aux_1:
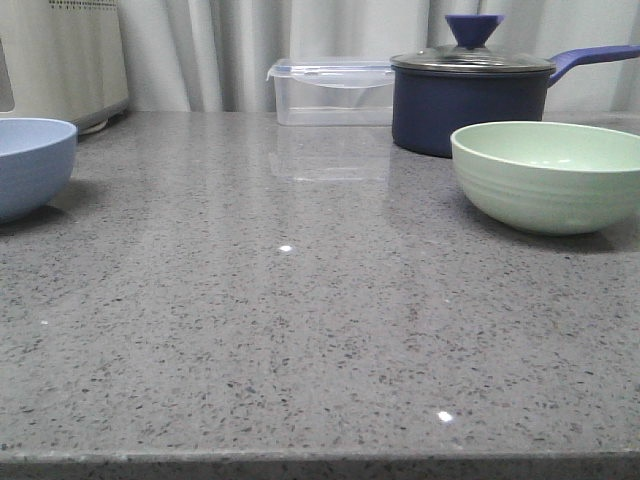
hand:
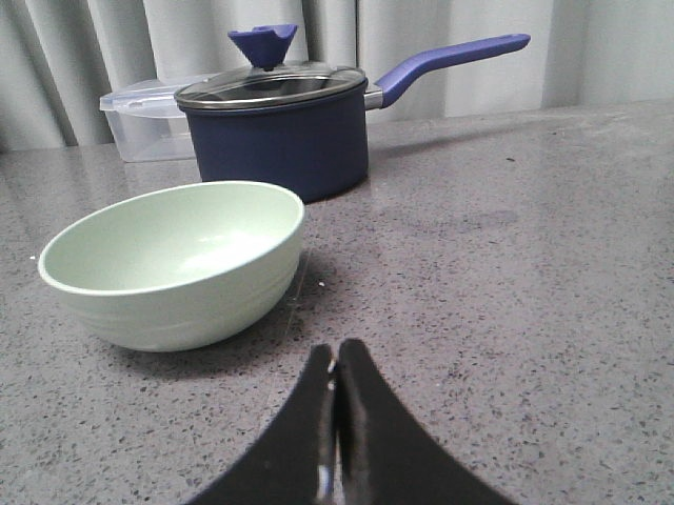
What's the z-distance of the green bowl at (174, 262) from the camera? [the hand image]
33 centimeters.

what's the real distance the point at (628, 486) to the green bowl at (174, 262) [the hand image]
26 centimeters.

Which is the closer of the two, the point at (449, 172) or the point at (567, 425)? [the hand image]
The point at (567, 425).

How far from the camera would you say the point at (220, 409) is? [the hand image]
23 centimeters.

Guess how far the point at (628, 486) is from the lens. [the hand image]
18 centimeters.

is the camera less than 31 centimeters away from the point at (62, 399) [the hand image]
Yes.

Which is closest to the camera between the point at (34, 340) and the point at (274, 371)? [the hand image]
The point at (274, 371).

